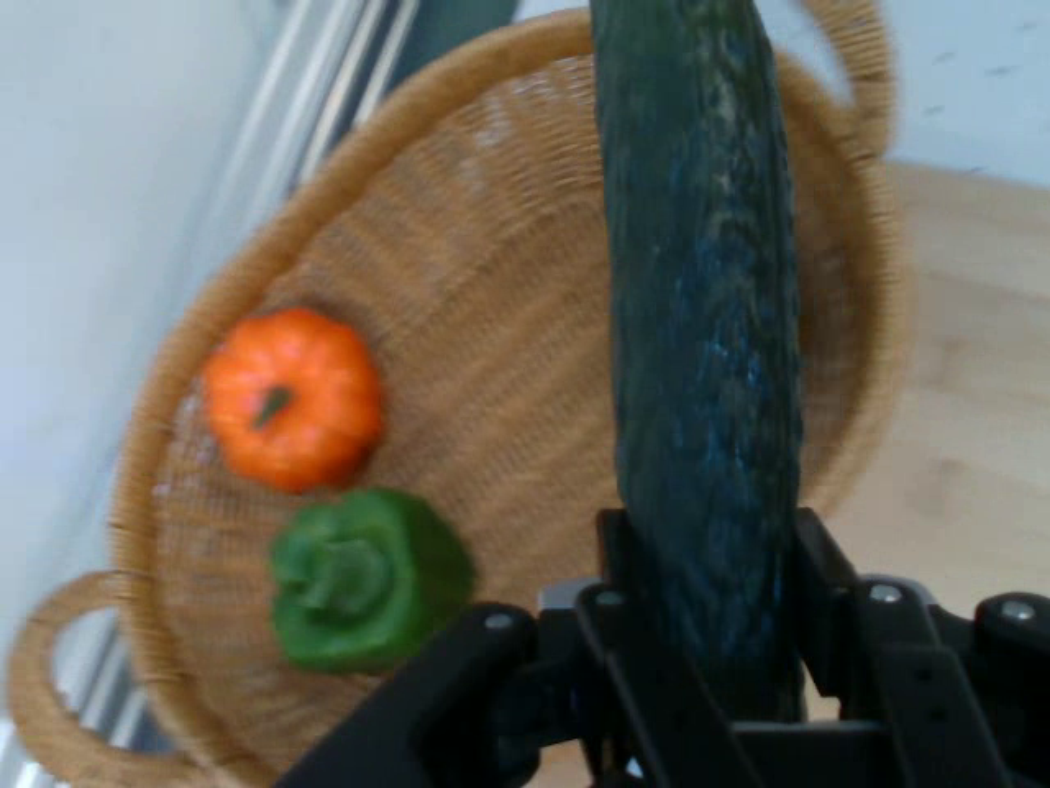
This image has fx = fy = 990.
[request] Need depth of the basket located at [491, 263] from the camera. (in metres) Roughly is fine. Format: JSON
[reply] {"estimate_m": 0.48}
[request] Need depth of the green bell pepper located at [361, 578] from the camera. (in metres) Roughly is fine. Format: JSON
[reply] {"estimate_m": 0.38}
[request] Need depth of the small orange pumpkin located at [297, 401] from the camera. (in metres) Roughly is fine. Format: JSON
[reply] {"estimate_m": 0.43}
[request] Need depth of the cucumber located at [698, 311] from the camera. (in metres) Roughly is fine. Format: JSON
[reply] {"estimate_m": 0.16}
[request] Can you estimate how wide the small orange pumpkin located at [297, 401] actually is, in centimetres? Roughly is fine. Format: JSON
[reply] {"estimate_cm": 8}
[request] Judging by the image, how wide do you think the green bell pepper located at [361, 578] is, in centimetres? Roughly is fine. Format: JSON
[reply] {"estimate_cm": 8}
